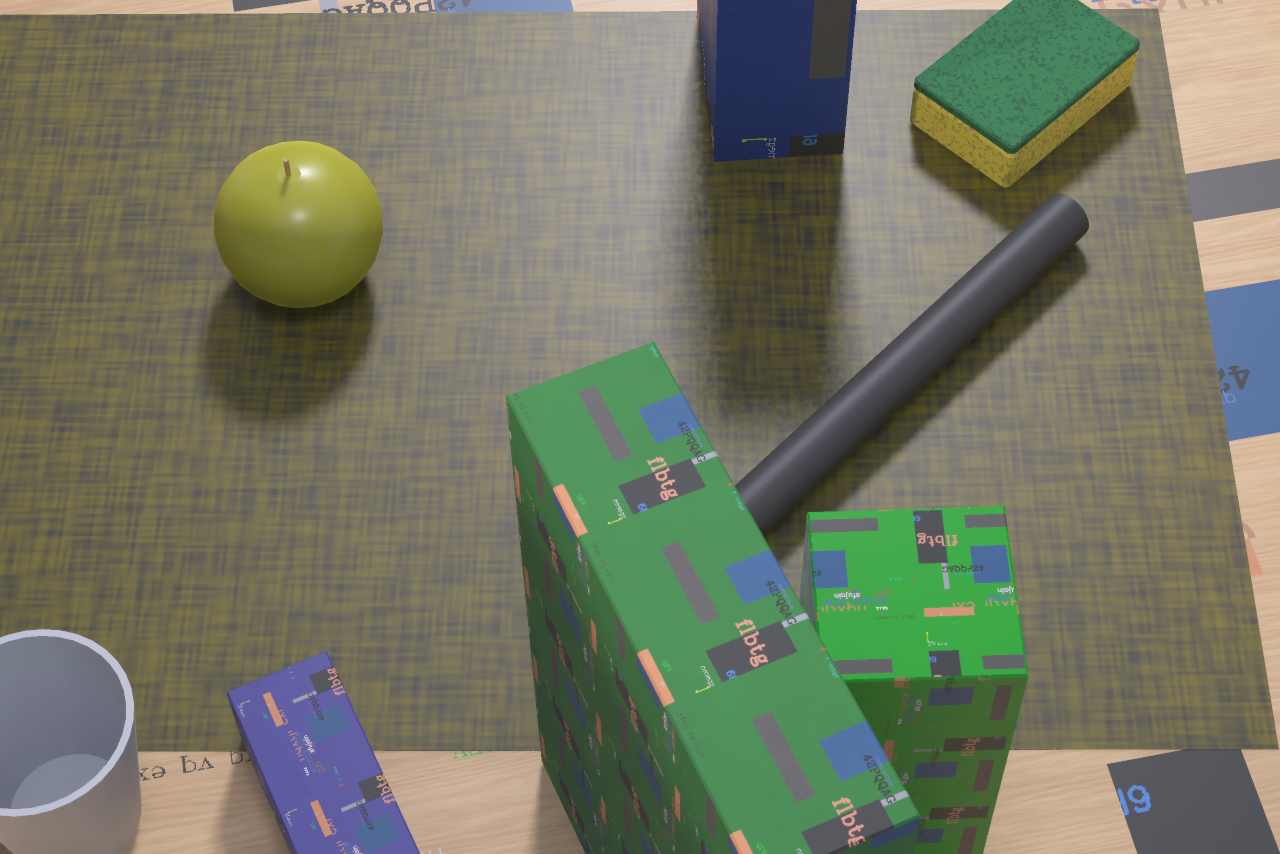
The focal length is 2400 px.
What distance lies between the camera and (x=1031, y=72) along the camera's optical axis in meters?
1.186

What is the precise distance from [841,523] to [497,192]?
41.0 cm

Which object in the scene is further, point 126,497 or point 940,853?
point 126,497

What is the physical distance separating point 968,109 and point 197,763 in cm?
48.4

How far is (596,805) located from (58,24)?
56.9cm

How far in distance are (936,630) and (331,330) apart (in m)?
0.430

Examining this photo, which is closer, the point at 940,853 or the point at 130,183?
the point at 940,853

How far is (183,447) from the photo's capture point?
1.104 meters

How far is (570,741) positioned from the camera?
3.015 ft

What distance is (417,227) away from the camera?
1175 millimetres

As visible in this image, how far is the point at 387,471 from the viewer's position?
1.095 meters

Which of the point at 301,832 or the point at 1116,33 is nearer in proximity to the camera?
the point at 301,832

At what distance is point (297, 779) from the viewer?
3.155 feet

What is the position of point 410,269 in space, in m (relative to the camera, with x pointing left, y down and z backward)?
(0.111, -0.076, -1.161)

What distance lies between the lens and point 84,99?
4.019 feet

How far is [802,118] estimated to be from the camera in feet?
3.852

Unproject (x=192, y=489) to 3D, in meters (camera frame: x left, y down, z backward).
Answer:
(0.203, 0.028, -1.090)

